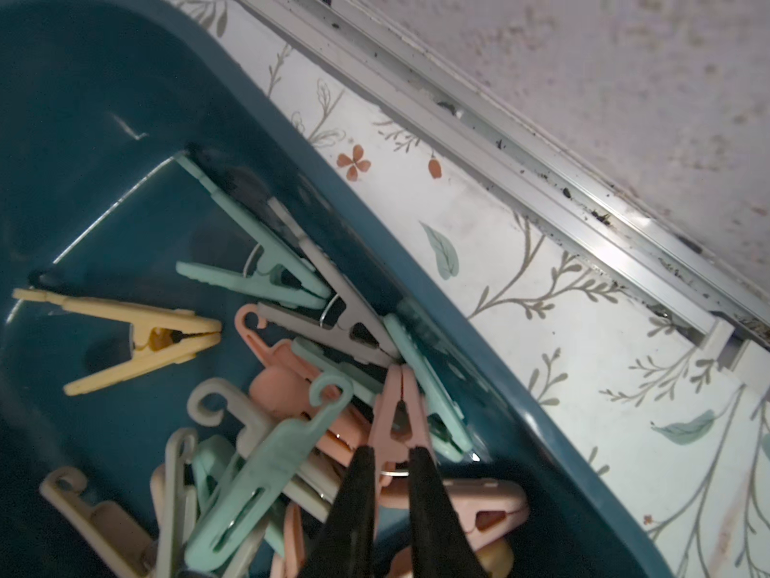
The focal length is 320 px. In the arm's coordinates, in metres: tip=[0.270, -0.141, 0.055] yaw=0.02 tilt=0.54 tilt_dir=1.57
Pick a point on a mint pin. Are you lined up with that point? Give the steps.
Mint pin: at (429, 401)
Going straight down, the gripper lands at: (393, 449)
Error right in the image ≈ 0.013 m
Error up in the image ≈ 0.012 m
Image right, in the arm's axes = (cos(yaw), sin(yaw)) = (cos(0.02), sin(0.02)) = (1.000, 0.020)
Image up, in the arm's axes = (-sin(yaw), cos(yaw)) = (-0.020, 1.000)
Move = error right × image right + error up × image up = 0.013 × (1.000, 0.020) + 0.012 × (-0.020, 1.000) = (0.013, 0.012) m
New position = tip + move = (0.270, -0.141) + (0.013, 0.012) = (0.283, -0.129) m
Length of the move = √(0.013² + 0.012²) = 0.018 m
Lined up (within 0.02 m)? 0.018 < 0.02, so yes
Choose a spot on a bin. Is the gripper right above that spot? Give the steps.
Bin: at (83, 100)
Going straight down, the gripper lands at: (393, 449)
Error right in the image ≈ -0.099 m
Error up in the image ≈ 0.104 m
Image right, in the arm's axes = (cos(yaw), sin(yaw)) = (cos(0.02), sin(0.02)) = (1.000, 0.020)
Image up, in the arm's axes = (-sin(yaw), cos(yaw)) = (-0.020, 1.000)
Move = error right × image right + error up × image up = -0.099 × (1.000, 0.020) + 0.104 × (-0.020, 1.000) = (-0.101, 0.102) m
New position = tip + move = (0.270, -0.141) + (-0.101, 0.102) = (0.169, -0.039) m
Length of the move = √((-0.101)² + 0.102²) = 0.144 m
Lined up (within 0.02 m)? 0.144 ≥ 0.02, so no
